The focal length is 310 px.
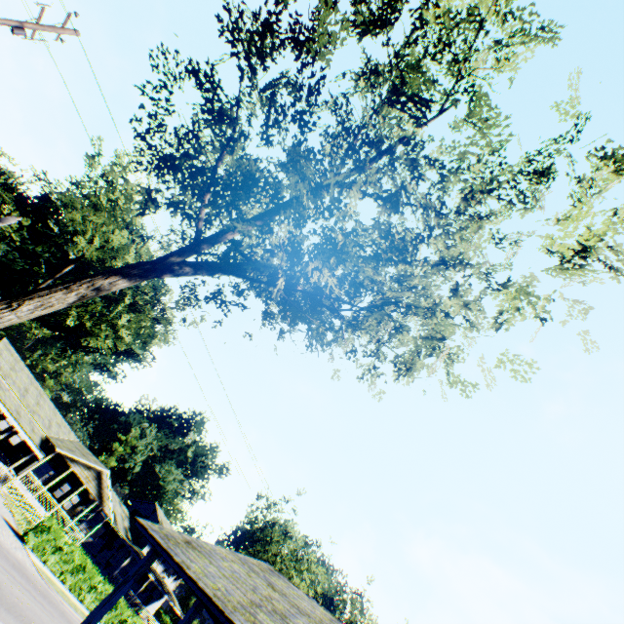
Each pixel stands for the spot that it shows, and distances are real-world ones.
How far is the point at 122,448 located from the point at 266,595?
6123 cm

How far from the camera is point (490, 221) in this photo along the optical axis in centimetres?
962

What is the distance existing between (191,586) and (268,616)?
1763 mm

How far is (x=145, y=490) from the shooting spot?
65.4 meters

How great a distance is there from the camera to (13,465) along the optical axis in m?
28.7

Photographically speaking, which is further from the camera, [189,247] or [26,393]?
[26,393]

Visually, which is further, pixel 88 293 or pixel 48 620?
pixel 48 620

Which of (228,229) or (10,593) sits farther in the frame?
(10,593)

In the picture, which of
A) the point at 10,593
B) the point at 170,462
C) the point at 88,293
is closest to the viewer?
the point at 88,293

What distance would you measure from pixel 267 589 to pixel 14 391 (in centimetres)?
3636

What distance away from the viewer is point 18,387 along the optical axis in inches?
1264

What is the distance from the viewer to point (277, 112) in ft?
22.7

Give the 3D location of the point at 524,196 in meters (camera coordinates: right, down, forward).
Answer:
(5.64, -3.07, 8.30)

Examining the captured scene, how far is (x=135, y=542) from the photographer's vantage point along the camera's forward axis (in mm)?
44281

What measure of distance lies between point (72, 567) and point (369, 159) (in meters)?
34.3

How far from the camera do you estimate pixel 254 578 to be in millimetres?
8586

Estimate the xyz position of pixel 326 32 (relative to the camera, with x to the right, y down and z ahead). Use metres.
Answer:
(0.19, -3.70, 4.14)

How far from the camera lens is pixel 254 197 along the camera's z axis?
819 centimetres

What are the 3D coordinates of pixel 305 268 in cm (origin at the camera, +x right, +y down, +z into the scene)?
(-12, -84, 602)

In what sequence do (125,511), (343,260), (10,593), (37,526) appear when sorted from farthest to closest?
1. (125,511)
2. (37,526)
3. (10,593)
4. (343,260)

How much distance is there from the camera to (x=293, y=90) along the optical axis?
5.41m

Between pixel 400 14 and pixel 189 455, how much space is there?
7824 centimetres

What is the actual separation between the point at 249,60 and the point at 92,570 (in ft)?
116
